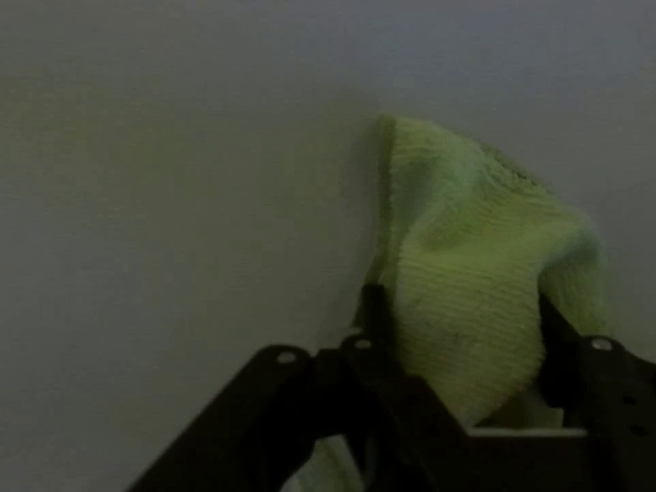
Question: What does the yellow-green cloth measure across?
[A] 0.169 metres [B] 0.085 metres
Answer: B

